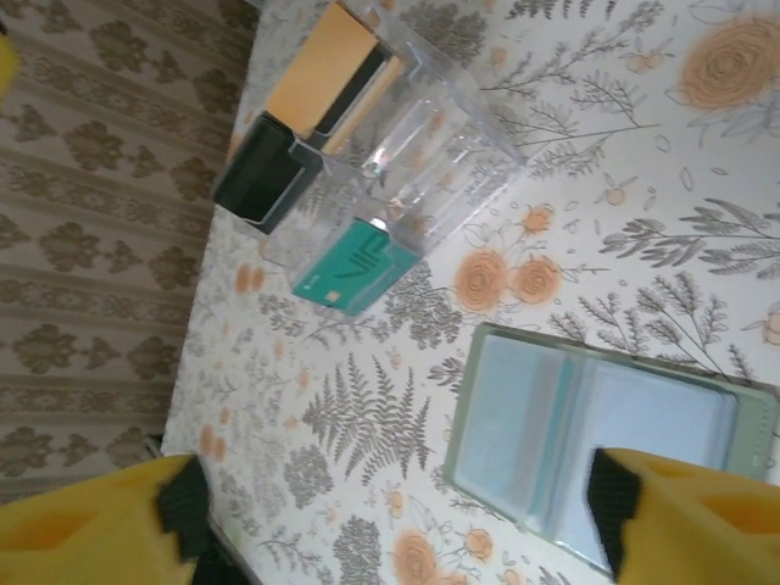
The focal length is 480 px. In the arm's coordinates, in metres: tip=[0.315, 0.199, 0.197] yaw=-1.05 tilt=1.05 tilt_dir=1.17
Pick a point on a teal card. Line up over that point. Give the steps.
Teal card: pixel (354, 276)
Where the gripper would land: (689, 456)
Gap right in the picture ≈ -0.197 m
Gap up in the picture ≈ 0.135 m
Picture right, in the arm's axes = (cos(yaw), sin(yaw)) = (cos(-1.05), sin(-1.05)) = (0.498, -0.867)
Picture up, in the arm's axes = (-sin(yaw), cos(yaw)) = (0.867, 0.498)
Move = gap right × picture right + gap up × picture up = -0.197 × (0.498, -0.867) + 0.135 × (0.867, 0.498) = (0.019, 0.238) m
Goal = tip + move = (0.315, 0.199) + (0.019, 0.238) = (0.334, 0.437) m
Distance to move = √(0.019² + 0.238²) = 0.239 m
Lined up to begin with (within 0.02 m)? 0.239 ≥ 0.02, so no
